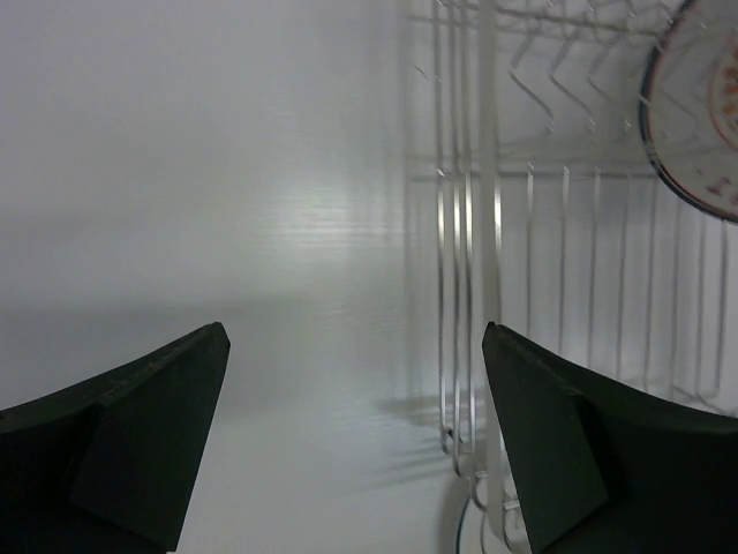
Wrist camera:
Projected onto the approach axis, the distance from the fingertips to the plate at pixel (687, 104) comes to 26 centimeters.
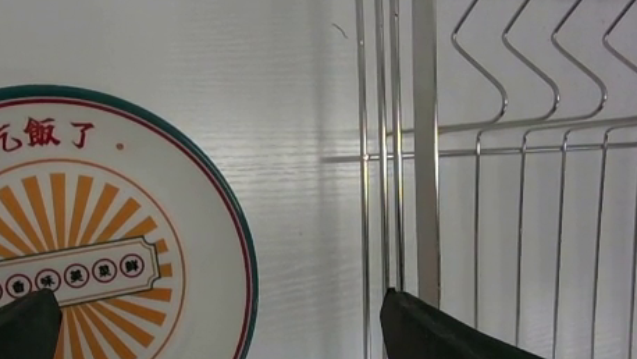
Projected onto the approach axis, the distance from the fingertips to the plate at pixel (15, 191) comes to 11 centimeters.
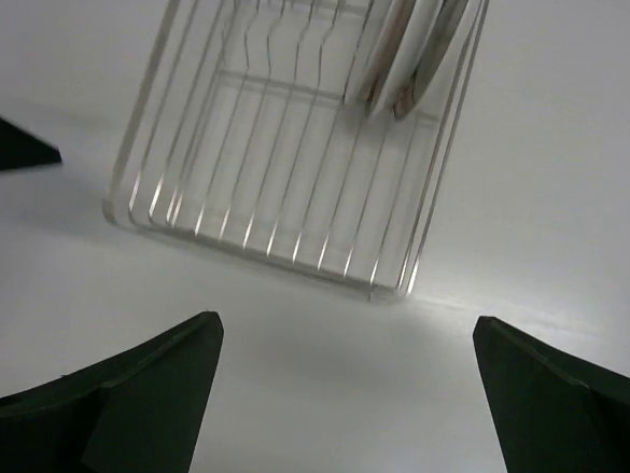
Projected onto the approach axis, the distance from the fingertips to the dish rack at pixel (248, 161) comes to 34 centimeters.
